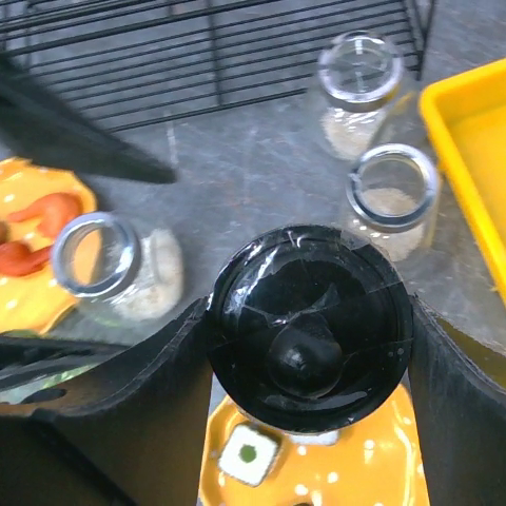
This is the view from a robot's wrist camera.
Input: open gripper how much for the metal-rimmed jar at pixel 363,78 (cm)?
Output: 7.0
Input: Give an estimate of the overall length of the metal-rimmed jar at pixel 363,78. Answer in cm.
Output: 11.0
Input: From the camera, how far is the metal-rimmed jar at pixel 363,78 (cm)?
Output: 36.9
